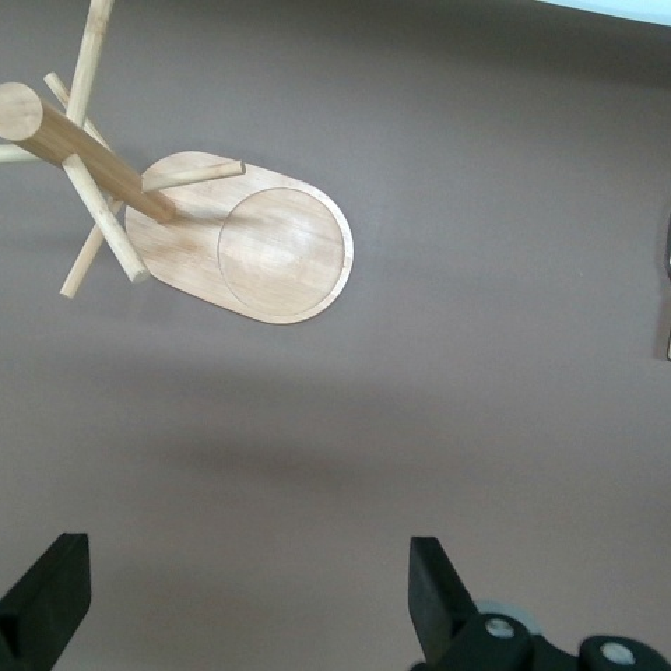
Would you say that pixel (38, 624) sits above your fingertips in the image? No.
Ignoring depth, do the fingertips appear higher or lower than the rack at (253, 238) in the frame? The fingertips are lower in the frame.
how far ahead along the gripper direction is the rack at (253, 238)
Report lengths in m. The rack at (253, 238) is 0.356 m ahead.
